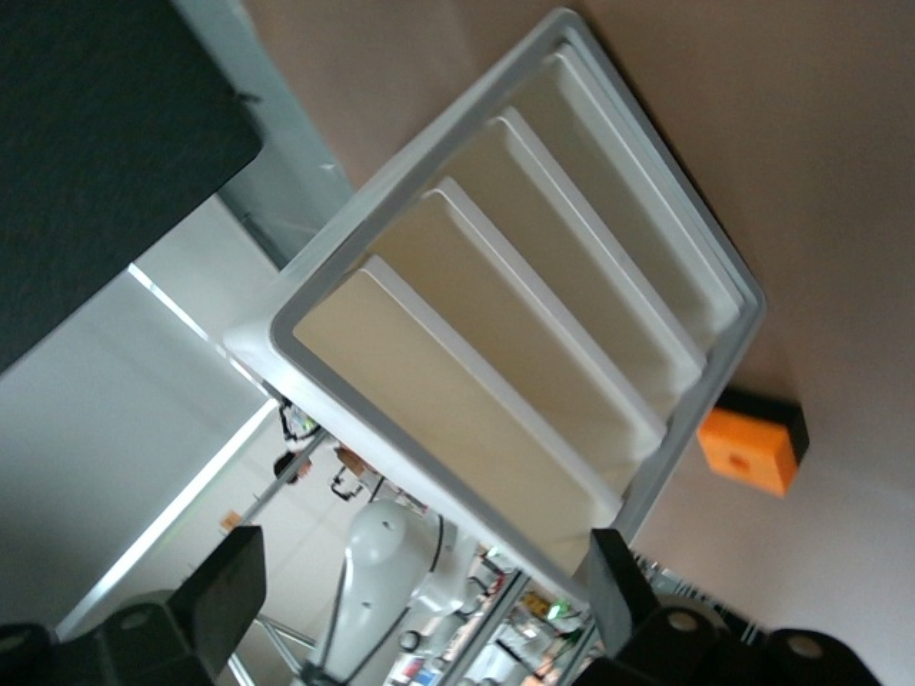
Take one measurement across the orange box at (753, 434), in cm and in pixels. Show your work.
True size ~ 9.9 cm
Endpoints: (736, 481), (769, 396)
Size in the image = sqrt((769 - 736)**2 + (481 - 396)**2) = 91 px
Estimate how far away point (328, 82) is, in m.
0.62
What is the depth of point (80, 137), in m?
2.18
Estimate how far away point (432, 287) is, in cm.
33.2
